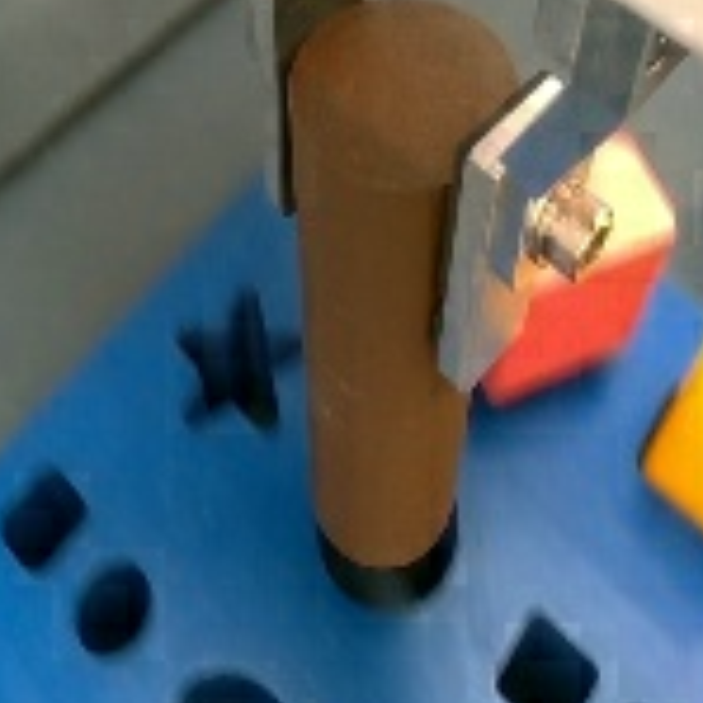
[request] How far is point column 139, row 634 to point column 592, row 460, in metres?
[reply] 0.151
[request] Tell me the distance from the viewpoint to point column 139, row 634. Answer in metres.
[reply] 0.236
[request] depth check: point column 526, row 596 beyond point column 44, row 271?
[reply] No.
[request] Would you say point column 592, row 460 sits under 0.1 m away from the camera?
[reply] No.
[request] Tell me how far into the scene point column 450, row 356 sits, measured from the camera. Answer in metres.
[reply] 0.132
